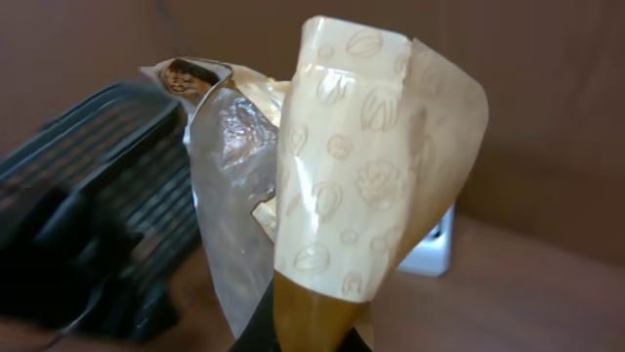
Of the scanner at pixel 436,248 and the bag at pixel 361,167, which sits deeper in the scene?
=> scanner
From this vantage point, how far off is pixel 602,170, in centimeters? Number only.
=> 35.3
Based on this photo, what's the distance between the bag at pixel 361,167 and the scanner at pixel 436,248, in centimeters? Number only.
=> 43.6
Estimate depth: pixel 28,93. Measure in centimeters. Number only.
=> 71.2
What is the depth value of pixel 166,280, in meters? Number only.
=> 0.618
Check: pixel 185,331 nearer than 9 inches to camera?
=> nope
